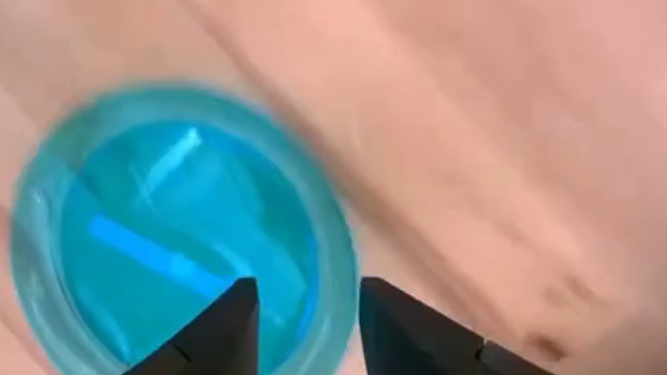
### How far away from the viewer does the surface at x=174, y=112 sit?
Approx. 0.203 metres

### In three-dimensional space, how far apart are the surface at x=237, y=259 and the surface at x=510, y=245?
Approx. 0.105 metres

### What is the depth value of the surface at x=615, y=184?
Approx. 0.184 metres

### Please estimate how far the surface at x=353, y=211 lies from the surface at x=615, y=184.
Approx. 0.089 metres

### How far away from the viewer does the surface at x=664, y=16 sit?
Approx. 0.174 metres

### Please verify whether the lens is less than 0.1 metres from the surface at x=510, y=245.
No

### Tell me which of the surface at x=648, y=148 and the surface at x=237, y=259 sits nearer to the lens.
The surface at x=648, y=148

